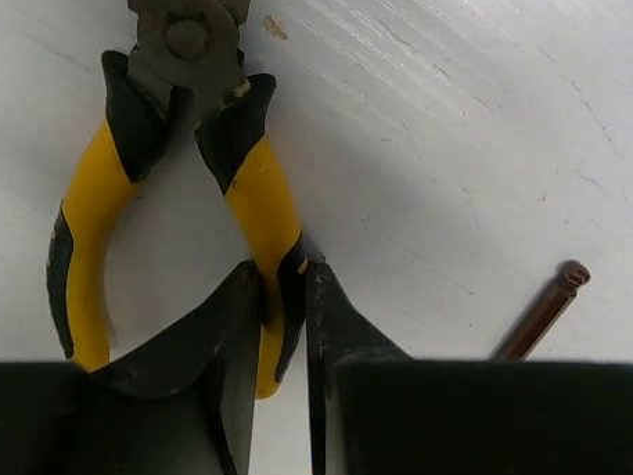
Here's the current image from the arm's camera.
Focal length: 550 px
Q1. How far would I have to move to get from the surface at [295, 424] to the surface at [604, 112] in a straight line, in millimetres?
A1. 138 millimetres.

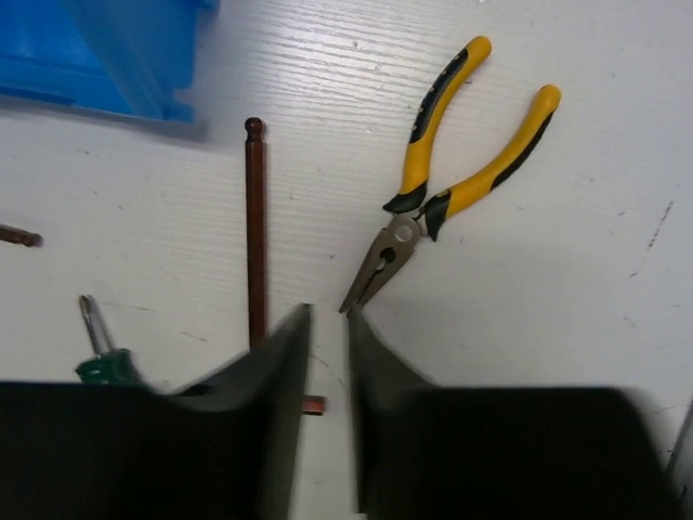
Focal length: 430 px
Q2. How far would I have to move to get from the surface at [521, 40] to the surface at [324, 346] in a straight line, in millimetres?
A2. 200 millimetres.

